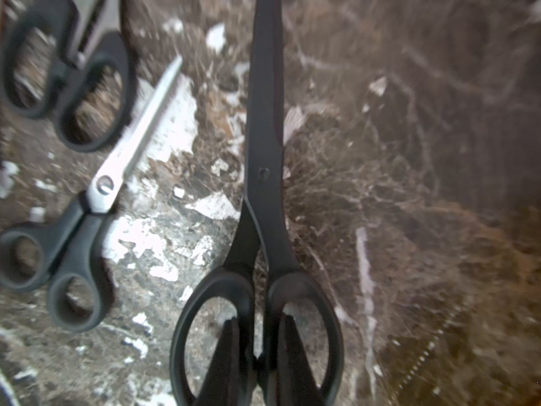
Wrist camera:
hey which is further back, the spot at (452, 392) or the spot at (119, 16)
spot at (452, 392)

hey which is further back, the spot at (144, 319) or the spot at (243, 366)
spot at (144, 319)

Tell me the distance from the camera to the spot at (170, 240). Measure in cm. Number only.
10.9

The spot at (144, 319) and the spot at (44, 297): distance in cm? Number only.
5.8

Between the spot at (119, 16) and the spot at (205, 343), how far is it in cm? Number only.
14.9

